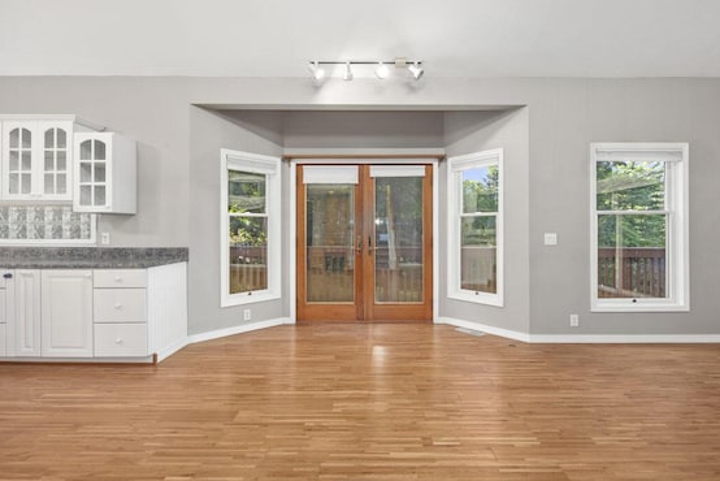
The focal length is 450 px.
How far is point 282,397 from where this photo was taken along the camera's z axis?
319 cm

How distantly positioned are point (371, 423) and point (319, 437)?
1.13 feet

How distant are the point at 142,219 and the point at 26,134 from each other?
3.99 feet

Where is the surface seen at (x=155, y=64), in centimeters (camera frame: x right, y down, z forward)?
(-201, -174, 444)

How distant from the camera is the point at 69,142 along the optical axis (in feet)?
13.6

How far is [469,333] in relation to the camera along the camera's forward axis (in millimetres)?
5013

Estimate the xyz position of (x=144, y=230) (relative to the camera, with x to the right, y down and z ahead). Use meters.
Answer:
(-2.16, -0.10, 4.58)

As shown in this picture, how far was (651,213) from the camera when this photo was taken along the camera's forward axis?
4.64 metres

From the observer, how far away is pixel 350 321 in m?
5.76

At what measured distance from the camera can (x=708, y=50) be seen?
4076mm

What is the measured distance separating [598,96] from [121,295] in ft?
16.2

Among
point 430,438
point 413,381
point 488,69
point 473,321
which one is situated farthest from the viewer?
point 473,321

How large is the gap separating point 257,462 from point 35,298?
2842mm

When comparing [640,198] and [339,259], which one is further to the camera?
[339,259]

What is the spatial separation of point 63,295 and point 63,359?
57cm

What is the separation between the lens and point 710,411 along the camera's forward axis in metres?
2.86

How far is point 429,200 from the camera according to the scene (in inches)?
224

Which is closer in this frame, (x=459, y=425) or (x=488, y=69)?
(x=459, y=425)

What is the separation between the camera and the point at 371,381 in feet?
11.5

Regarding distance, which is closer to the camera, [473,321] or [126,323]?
[126,323]

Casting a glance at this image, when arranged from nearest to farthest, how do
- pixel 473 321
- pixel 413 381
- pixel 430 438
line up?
pixel 430 438, pixel 413 381, pixel 473 321

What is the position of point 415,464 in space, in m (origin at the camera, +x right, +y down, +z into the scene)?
(0.28, 1.12, 2.26)

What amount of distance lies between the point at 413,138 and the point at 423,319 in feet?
7.57
